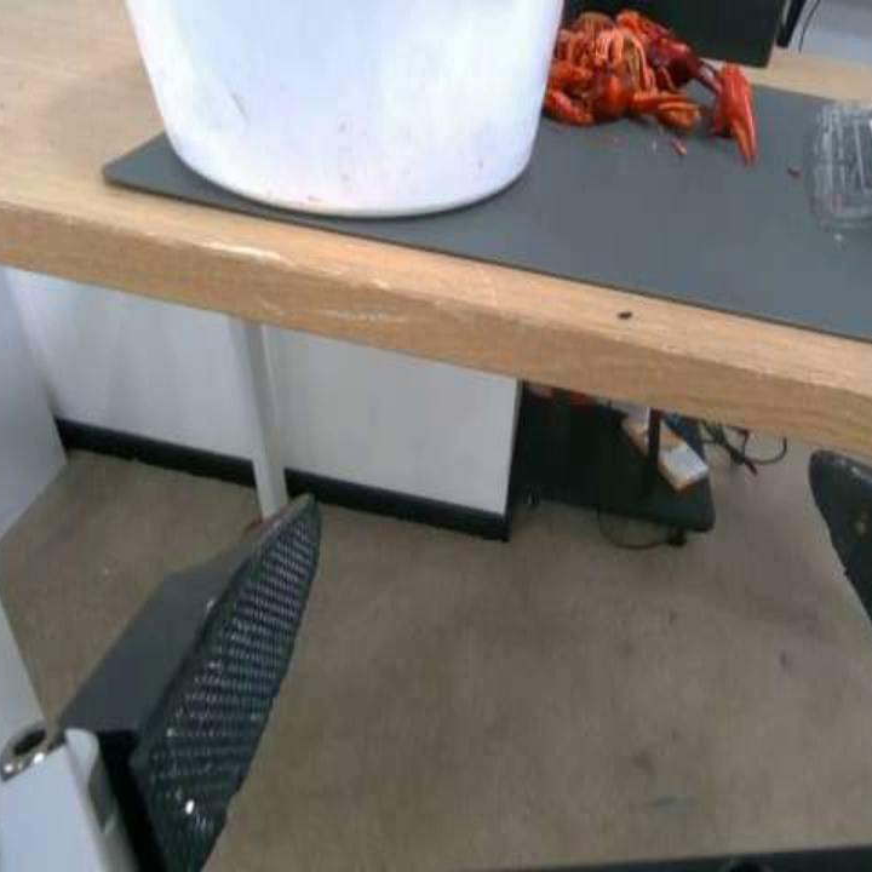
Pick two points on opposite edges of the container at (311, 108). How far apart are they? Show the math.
Real span ≈ 16.4 cm
Opposite edges: (159, 108), (540, 108)
Span in pixels = 540 - 159 = 381 px
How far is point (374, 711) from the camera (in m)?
0.922
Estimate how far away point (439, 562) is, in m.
1.121
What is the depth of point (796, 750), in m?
0.977
